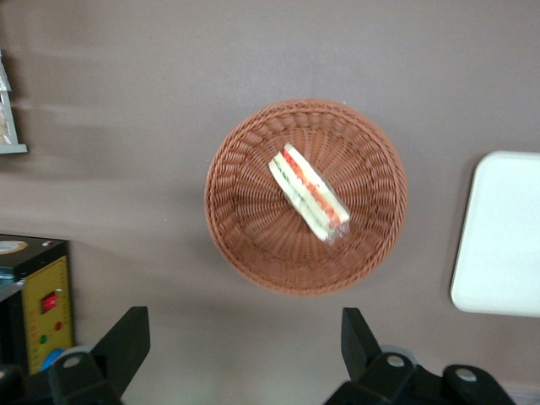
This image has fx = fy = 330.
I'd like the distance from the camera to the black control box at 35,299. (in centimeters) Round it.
49 centimeters

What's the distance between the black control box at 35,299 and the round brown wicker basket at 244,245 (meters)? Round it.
0.32 meters

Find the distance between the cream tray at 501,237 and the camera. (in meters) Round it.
0.53 meters

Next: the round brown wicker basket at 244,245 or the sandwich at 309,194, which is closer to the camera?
The sandwich

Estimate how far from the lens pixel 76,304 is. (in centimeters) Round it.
59 centimeters

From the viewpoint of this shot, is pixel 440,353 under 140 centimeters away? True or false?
True

